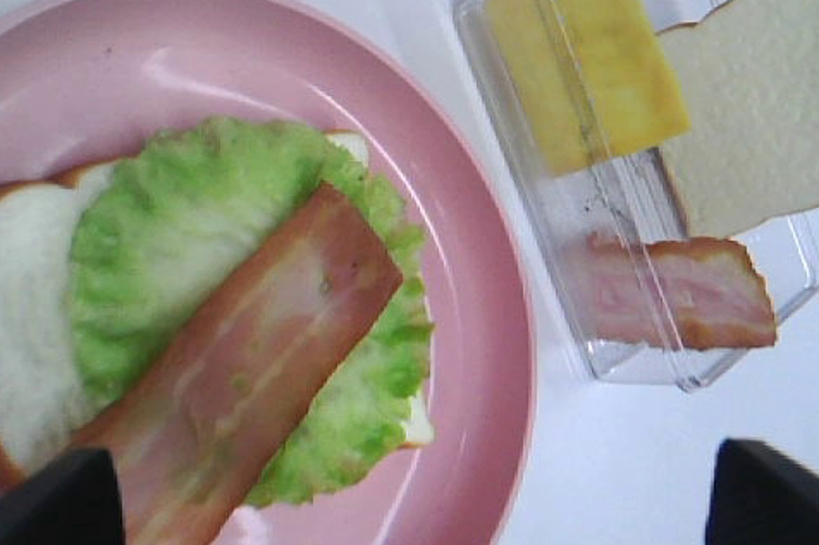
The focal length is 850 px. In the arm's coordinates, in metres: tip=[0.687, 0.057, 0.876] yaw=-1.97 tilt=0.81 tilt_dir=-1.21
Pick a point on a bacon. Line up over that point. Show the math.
Bacon: pixel (193, 437)
Going straight down, the gripper lands at: (126, 466)
Error right in the image ≈ 0.017 m
Error up in the image ≈ 0.006 m
Image right, in the arm's axes = (cos(yaw), sin(yaw)) = (cos(-1.97), sin(-1.97)) = (-0.389, -0.921)
Image up, in the arm's axes = (-sin(yaw), cos(yaw)) = (0.921, -0.389)
Move = error right × image right + error up × image up = 0.017 × (-0.389, -0.921) + 0.006 × (0.921, -0.389) = (-0.001, -0.018) m
Target = tip + move = (0.687, 0.057) + (-0.001, -0.018) = (0.686, 0.039) m
Length of the move = √((-0.001)² + (-0.018)²) = 0.018 m
Lined up to begin with (within 0.02 m)? 0.018 < 0.02, so yes
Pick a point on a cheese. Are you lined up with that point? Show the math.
Cheese: pixel (628, 78)
Going straight down, the gripper lands at: (126, 466)
Error right in the image ≈ 0.163 m
Error up in the image ≈ 0.134 m
Image right, in the arm's axes = (cos(yaw), sin(yaw)) = (cos(-1.97), sin(-1.97)) = (-0.389, -0.921)
Image up, in the arm's axes = (-sin(yaw), cos(yaw)) = (0.921, -0.389)
Move = error right × image right + error up × image up = 0.163 × (-0.389, -0.921) + 0.134 × (0.921, -0.389) = (0.060, -0.202) m
Target = tip + move = (0.687, 0.057) + (0.060, -0.202) = (0.747, -0.145) m
Length of the move = √(0.060² + (-0.202)²) = 0.211 m
Lined up (within 0.02 m)? 0.211 ≥ 0.02, so no
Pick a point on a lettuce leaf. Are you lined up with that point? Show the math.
Lettuce leaf: pixel (188, 207)
Going straight down, the gripper lands at: (126, 466)
Error right in the image ≈ 0.017 m
Error up in the image ≈ 0.069 m
Image right, in the arm's axes = (cos(yaw), sin(yaw)) = (cos(-1.97), sin(-1.97)) = (-0.389, -0.921)
Image up, in the arm's axes = (-sin(yaw), cos(yaw)) = (0.921, -0.389)
Move = error right × image right + error up × image up = 0.017 × (-0.389, -0.921) + 0.069 × (0.921, -0.389) = (0.057, -0.042) m
Target = tip + move = (0.687, 0.057) + (0.057, -0.042) = (0.744, 0.015) m
Length of the move = √(0.057² + (-0.042)²) = 0.071 m
Lined up (within 0.02 m)? 0.071 ≥ 0.02, so no
